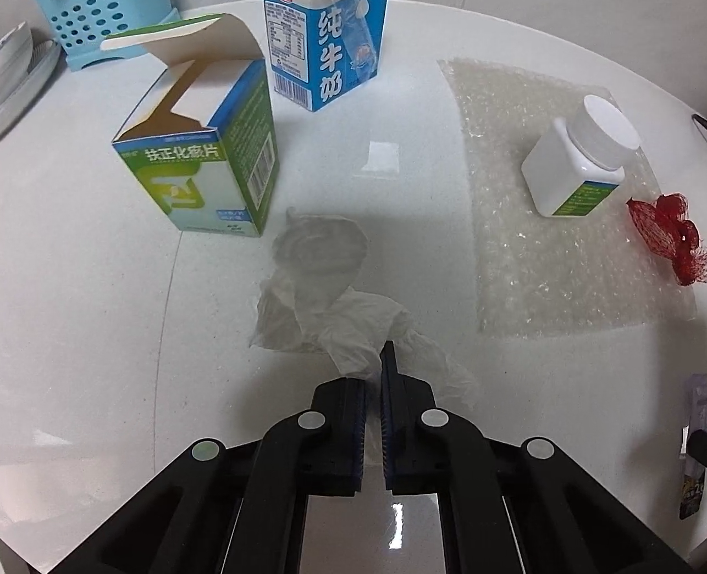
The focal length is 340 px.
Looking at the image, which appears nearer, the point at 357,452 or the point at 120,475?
the point at 357,452

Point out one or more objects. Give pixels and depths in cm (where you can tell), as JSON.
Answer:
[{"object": "blue utensil holder", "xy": [98, 24]}, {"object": "crumpled tissue", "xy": [343, 318], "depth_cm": 12.8}]

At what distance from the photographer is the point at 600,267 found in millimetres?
165

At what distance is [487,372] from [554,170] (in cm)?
10.9

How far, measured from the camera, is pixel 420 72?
0.708ft

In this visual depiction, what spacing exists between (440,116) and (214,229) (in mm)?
158

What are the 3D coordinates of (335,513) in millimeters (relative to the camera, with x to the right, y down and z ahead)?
(-9, 99, 125)

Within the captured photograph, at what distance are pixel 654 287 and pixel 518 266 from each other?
0.386 feet

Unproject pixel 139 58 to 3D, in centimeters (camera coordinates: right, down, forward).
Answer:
(-21.8, -22.4, 22.9)

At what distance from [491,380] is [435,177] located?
0.374ft

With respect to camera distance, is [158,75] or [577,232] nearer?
[577,232]

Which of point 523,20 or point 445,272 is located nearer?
point 445,272

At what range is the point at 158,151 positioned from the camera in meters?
0.10

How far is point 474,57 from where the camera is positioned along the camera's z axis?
229 mm

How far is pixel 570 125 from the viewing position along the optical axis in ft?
0.41

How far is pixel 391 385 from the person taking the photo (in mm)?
91

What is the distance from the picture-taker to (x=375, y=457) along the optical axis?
12.4 centimetres

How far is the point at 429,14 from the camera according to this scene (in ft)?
0.84
